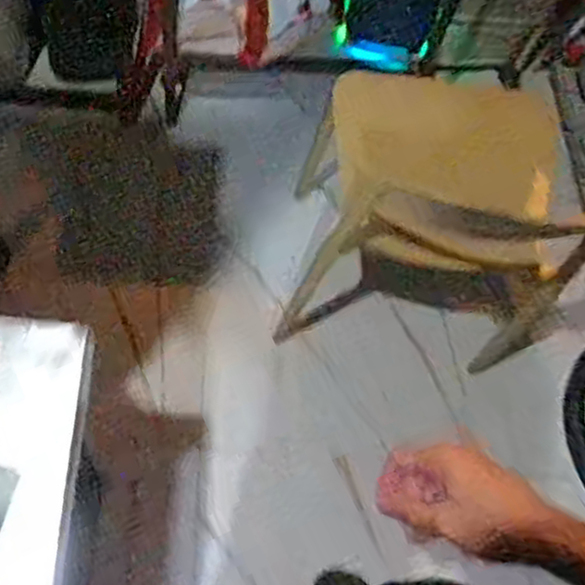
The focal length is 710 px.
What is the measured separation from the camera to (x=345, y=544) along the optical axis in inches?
59.82

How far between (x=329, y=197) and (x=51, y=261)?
645mm

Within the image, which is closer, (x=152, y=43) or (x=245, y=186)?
(x=152, y=43)

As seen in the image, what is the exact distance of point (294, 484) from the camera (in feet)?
5.050

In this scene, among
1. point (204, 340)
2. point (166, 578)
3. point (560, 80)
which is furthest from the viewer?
point (560, 80)

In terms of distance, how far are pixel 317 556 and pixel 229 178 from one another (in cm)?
78.7

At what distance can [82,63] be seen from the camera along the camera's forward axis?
1425 mm

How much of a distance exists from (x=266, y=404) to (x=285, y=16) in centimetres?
82.5

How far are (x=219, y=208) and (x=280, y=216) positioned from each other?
14.2 cm

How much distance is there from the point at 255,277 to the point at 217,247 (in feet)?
0.344

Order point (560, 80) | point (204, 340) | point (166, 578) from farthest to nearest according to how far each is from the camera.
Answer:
point (560, 80), point (204, 340), point (166, 578)

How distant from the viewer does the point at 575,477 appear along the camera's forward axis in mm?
1589

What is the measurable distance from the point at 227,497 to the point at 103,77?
2.963ft

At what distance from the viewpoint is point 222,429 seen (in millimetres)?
1520

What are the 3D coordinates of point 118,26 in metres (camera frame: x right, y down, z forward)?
(-0.367, -0.564, 1.407)

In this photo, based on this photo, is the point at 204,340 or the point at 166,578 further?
the point at 204,340

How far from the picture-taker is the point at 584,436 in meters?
1.618

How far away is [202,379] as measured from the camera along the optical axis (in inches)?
60.19

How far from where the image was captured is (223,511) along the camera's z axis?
1463mm

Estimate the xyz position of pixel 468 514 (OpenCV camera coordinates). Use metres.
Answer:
(0.118, 0.153, 0.574)

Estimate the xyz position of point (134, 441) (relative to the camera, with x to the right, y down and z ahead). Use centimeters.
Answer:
(-32.6, 29.8, 146.1)

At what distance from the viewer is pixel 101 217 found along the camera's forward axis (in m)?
1.501
